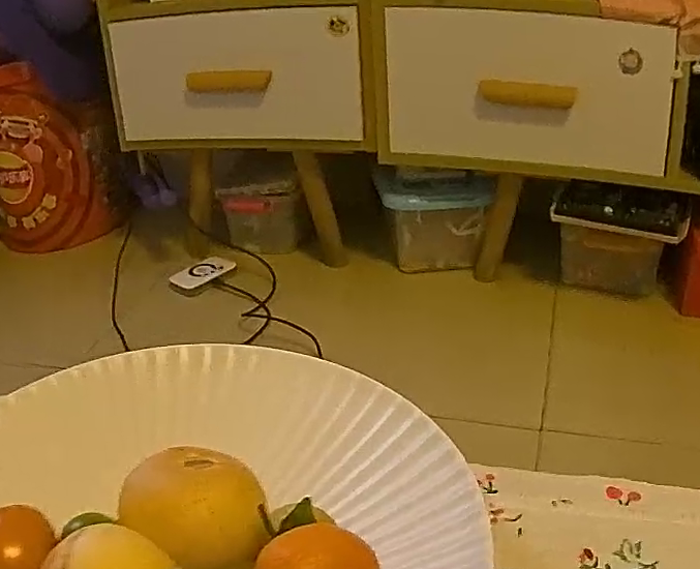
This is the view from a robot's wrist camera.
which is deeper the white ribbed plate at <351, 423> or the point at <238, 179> The point at <238, 179> is further away.
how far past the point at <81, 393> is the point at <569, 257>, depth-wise Estimated 75.3 centimetres.
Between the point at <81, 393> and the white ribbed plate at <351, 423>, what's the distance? Estimated: 11.2 centimetres.
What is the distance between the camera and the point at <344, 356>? The depth is 95.2 centimetres.
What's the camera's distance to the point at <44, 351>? That's 101.6 centimetres.
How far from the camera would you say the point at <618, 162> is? The camera is 93.7 centimetres from the point at <618, 162>.
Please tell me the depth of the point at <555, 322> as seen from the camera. Its depth is about 100.3 centimetres.
